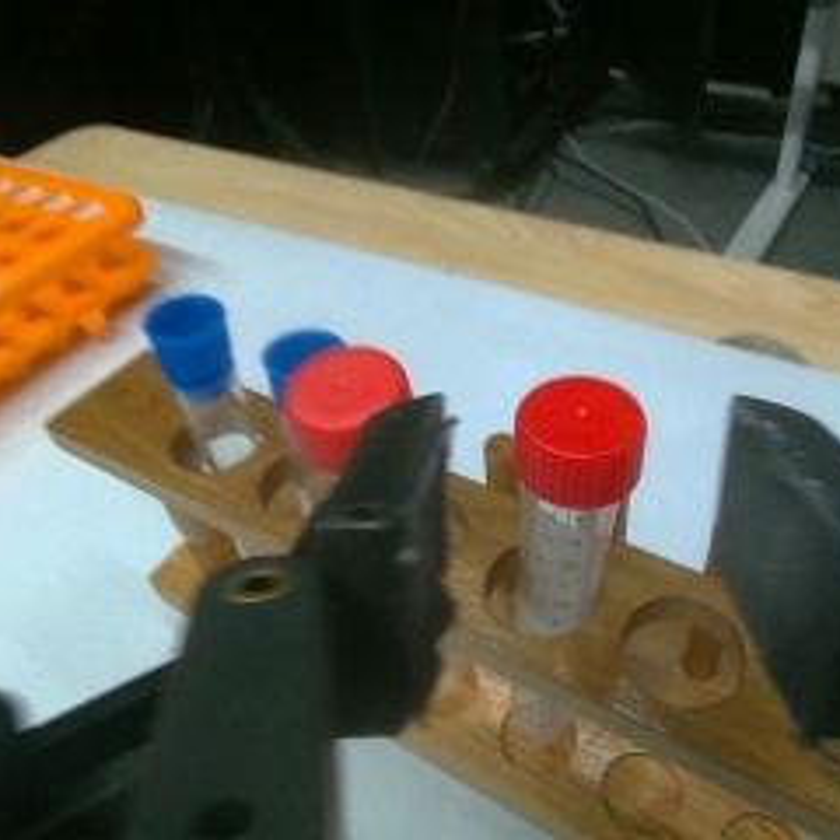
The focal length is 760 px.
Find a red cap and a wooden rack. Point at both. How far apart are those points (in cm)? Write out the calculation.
Red cap: pixel (579, 418), depth ≈ 11.8 cm
Wooden rack: pixel (684, 761), depth ≈ 13.3 cm
Difference in the image plane ≈ 6.3 cm
Depth difference = 13.3 − 11.8 = 1.5 cm
Total distance = √(difference in the image plane² + depth difference²) = √(6.3² + 1.5²) = 6.5 cm
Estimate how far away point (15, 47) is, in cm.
117.5
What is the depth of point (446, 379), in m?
0.325
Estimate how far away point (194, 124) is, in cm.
150.2
